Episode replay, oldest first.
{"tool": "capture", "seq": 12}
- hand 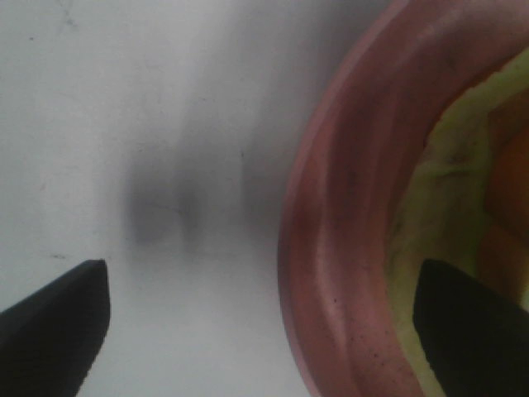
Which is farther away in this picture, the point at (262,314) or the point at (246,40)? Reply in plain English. The point at (262,314) is the more distant one.
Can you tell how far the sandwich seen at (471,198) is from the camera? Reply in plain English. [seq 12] The sandwich seen at (471,198) sits about 12.7cm away.
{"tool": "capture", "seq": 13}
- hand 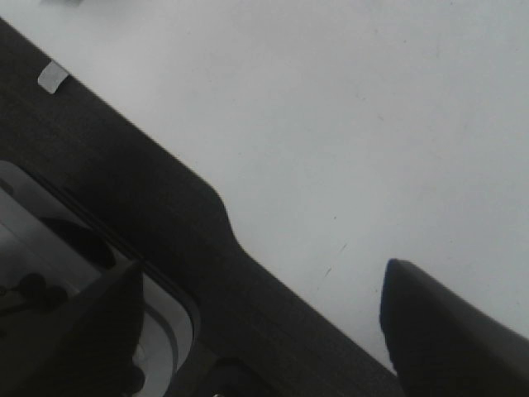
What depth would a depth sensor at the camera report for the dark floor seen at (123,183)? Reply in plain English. Roughly 102.8cm from the viewpoint.
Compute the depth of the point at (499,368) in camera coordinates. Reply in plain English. It's roughly 6.8cm from the lens.
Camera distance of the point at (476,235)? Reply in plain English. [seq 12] 12.7cm or so.
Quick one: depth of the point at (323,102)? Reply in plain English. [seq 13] The point at (323,102) sits about 36.6cm away.
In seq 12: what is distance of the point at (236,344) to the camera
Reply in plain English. About 16.7cm from the camera.
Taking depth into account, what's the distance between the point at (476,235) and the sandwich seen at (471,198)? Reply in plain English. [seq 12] Approximately 1.1cm.
